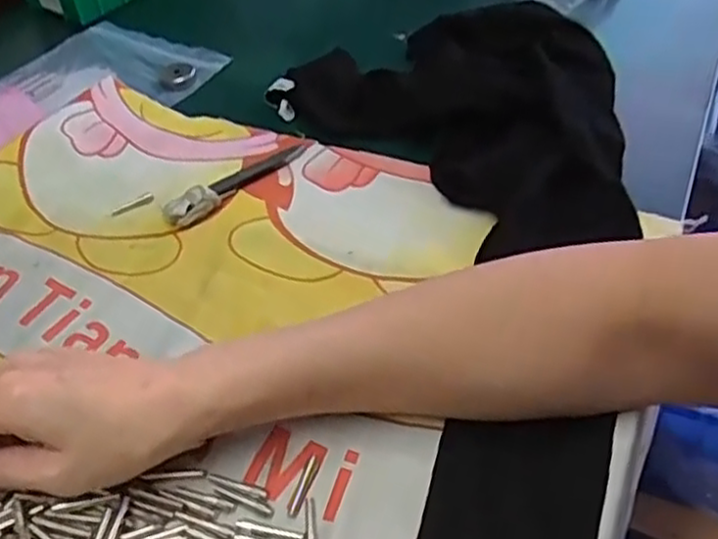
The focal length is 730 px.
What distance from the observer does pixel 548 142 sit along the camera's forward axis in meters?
0.434

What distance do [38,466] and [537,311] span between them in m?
0.218

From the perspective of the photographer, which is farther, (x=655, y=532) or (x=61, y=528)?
(x=655, y=532)

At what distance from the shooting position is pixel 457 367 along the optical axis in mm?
312

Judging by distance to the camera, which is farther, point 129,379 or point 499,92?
point 499,92

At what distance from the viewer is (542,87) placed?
1.551ft

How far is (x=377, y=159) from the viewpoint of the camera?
0.485m

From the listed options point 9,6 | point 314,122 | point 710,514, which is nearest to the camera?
point 314,122

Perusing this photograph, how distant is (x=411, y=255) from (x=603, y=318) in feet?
0.428

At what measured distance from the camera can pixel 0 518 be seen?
306 millimetres

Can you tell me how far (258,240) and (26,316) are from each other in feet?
0.454

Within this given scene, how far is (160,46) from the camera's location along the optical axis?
0.612 m

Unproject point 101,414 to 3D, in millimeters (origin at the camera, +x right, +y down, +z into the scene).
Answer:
(-103, 58, 288)

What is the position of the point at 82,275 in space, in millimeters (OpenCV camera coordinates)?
(-164, 4, 424)

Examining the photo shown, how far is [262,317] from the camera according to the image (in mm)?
397

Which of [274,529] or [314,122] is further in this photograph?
[314,122]

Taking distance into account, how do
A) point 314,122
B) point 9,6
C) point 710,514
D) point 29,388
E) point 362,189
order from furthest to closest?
1. point 710,514
2. point 9,6
3. point 314,122
4. point 362,189
5. point 29,388

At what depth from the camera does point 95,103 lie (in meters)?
0.527

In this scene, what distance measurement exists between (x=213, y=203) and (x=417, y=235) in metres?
0.130

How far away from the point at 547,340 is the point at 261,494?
139 mm

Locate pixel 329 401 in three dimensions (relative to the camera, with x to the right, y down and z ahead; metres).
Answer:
(-0.013, 0.057, 0.315)

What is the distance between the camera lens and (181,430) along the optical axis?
0.299 meters

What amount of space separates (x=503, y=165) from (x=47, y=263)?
0.280 metres
